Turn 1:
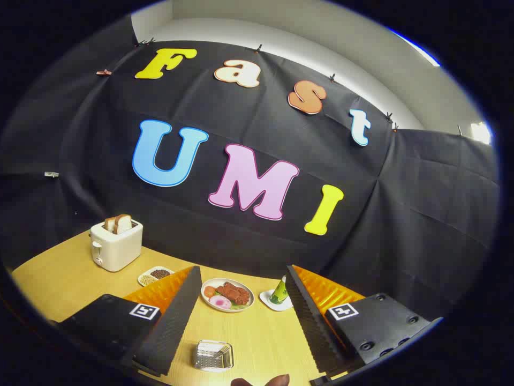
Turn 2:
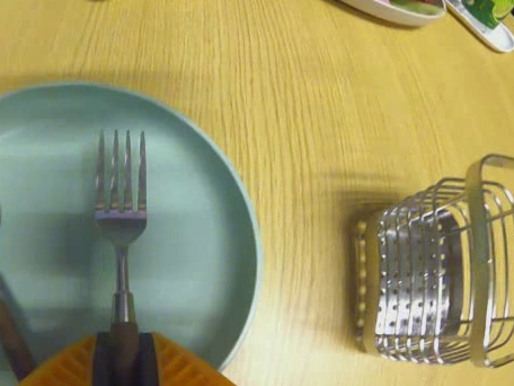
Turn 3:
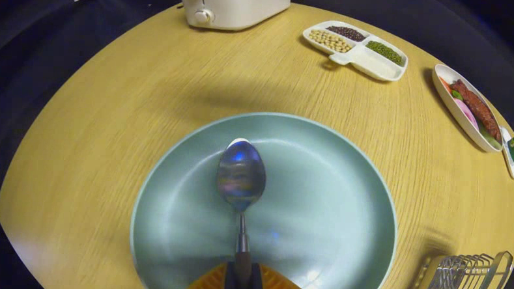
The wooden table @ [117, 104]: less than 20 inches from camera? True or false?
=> True.
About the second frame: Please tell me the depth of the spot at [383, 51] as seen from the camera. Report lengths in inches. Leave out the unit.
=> 11.5
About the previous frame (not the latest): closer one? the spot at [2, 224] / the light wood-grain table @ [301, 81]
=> spot at [2, 224]
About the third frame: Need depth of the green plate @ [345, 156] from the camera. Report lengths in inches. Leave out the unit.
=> 6.7
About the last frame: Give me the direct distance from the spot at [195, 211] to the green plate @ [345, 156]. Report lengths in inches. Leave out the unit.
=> 5.3
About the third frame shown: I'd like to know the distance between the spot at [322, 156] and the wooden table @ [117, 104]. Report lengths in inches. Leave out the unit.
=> 10.1
